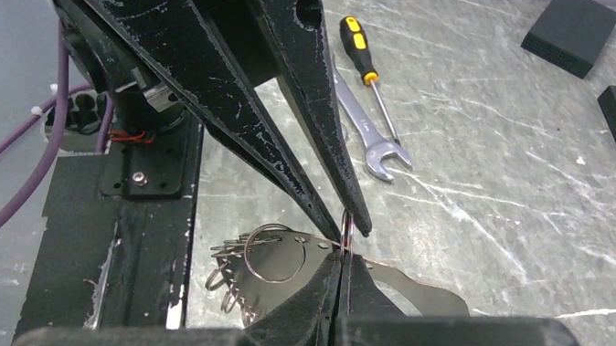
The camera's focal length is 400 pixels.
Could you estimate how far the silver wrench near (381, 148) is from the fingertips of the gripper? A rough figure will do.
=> ~30 cm
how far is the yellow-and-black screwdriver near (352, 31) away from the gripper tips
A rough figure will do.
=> ~42 cm
